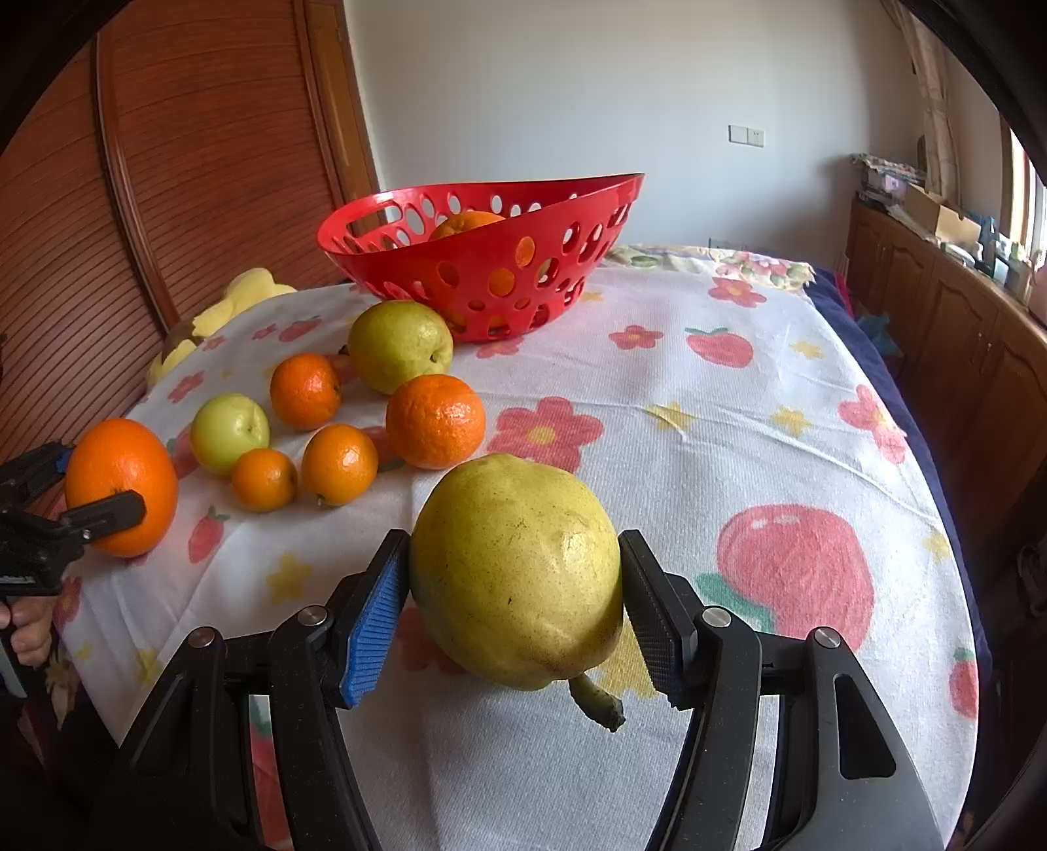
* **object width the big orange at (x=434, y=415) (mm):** 44
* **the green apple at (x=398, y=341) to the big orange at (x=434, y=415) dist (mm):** 61
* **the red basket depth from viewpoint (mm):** 211
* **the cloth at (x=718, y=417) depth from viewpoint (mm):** 190
